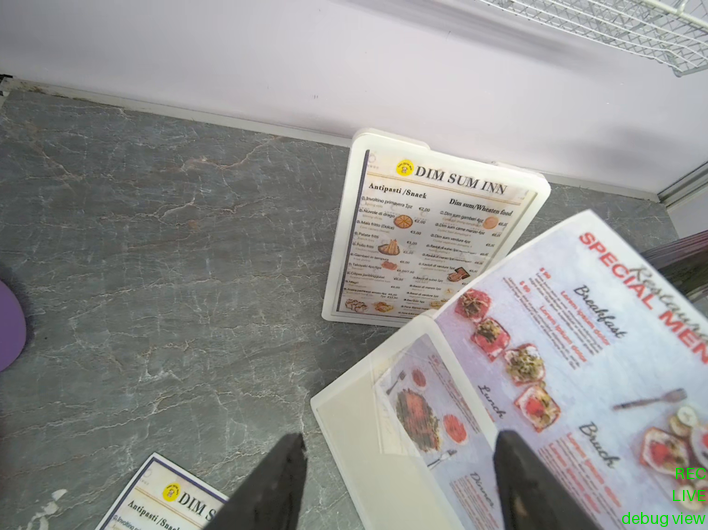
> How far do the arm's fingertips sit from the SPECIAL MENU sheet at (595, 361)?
Approximately 11.6 cm
